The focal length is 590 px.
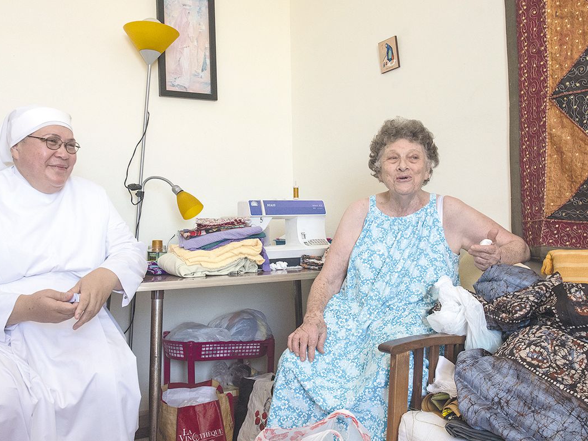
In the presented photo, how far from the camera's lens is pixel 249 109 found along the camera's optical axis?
3.40 metres

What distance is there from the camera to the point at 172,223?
3139 mm

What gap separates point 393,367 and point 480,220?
708 mm

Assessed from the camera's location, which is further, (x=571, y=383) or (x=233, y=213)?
(x=233, y=213)

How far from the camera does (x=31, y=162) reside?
74.5 inches

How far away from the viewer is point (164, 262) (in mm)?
2410

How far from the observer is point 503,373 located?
1410mm

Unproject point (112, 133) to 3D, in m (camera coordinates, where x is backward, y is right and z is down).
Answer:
(-2.95, -0.92, -0.44)

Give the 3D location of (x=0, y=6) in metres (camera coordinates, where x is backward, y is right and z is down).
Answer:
(-2.68, -1.37, -1.00)

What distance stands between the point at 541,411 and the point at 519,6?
152 centimetres

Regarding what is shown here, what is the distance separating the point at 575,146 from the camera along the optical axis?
2027mm

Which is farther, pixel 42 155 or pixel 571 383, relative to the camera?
pixel 42 155

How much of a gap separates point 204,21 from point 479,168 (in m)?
1.74

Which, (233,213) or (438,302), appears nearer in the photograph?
(438,302)

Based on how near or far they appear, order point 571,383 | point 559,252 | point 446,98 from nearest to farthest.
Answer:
point 571,383 → point 559,252 → point 446,98

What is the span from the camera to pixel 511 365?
4.66ft

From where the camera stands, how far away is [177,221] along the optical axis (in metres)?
3.16

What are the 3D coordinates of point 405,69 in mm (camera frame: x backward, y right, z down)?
(-2720, 507, -690)

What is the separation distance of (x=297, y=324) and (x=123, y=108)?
150cm

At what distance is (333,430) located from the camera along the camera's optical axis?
1456 millimetres

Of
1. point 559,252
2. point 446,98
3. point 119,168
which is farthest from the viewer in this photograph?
point 119,168

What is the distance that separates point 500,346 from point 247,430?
3.84 feet

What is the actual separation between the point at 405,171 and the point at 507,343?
2.39ft
